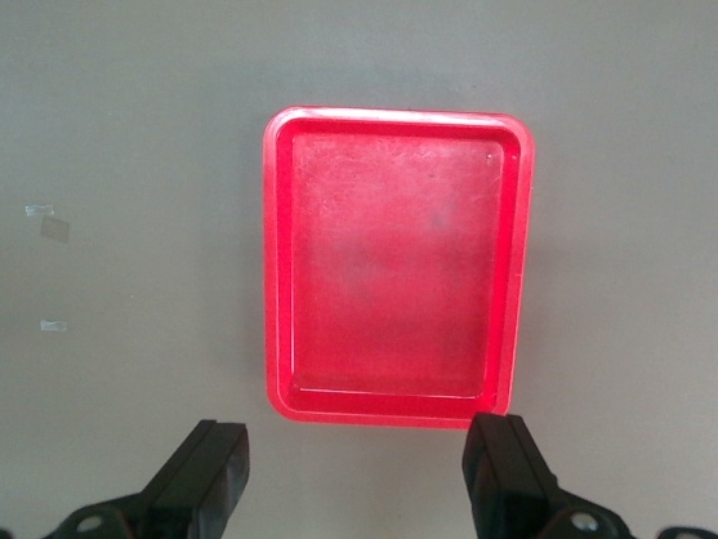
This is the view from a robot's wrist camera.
Question: Hey, how wide's the red tray? In cm, please. Return JSON.
Answer: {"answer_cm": 26.2}

Question: From the camera, how far is the red tray? In cm, please. Return JSON.
Answer: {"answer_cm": 52.4}

